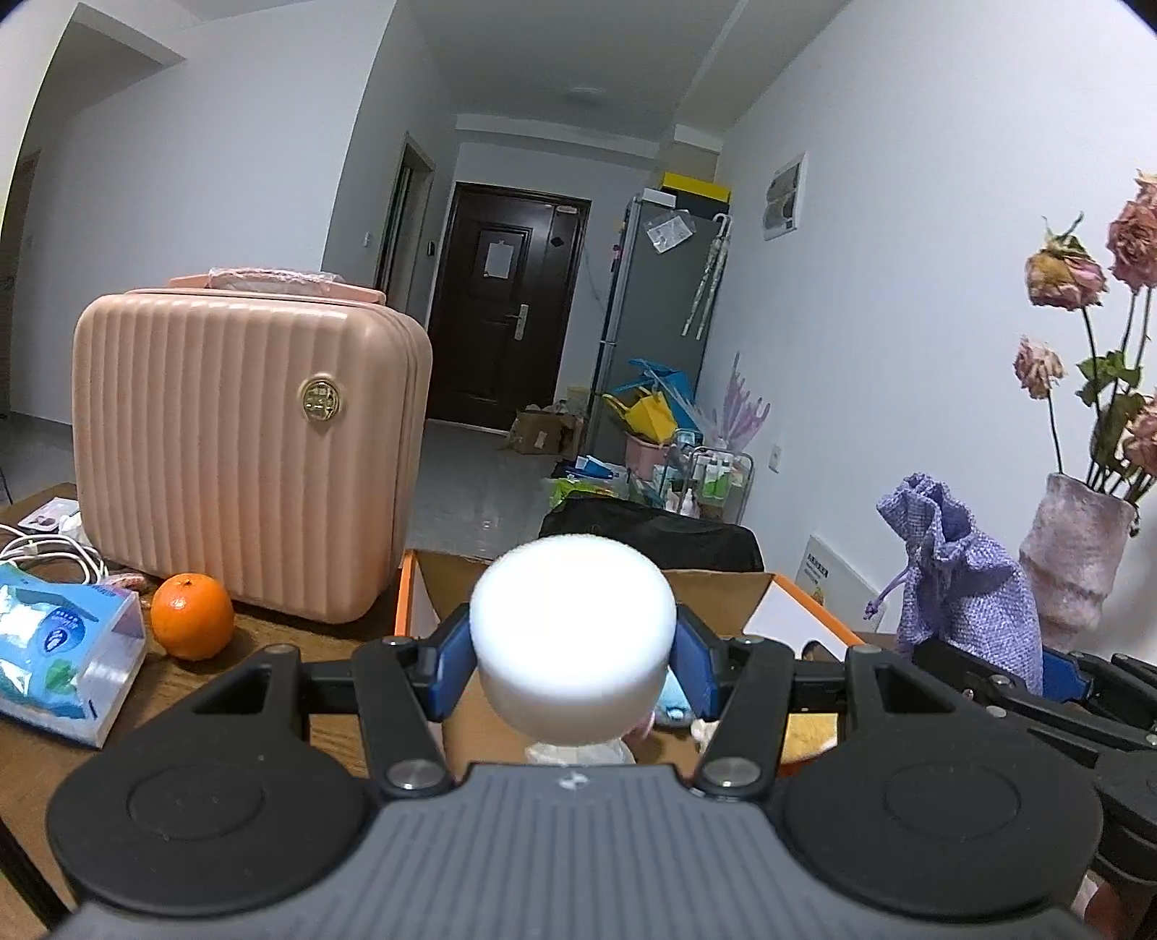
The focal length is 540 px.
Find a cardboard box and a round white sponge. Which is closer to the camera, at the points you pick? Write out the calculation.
Cardboard box: at (435, 582), depth: about 39.6 cm
Round white sponge: at (572, 618), depth: about 12.7 cm
Comparison: 12.7 < 39.6
Closer: round white sponge
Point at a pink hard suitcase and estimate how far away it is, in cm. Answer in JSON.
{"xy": [246, 432], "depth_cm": 31.4}
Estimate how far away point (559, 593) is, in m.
0.13
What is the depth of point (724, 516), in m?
2.08
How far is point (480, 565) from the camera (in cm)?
40.0
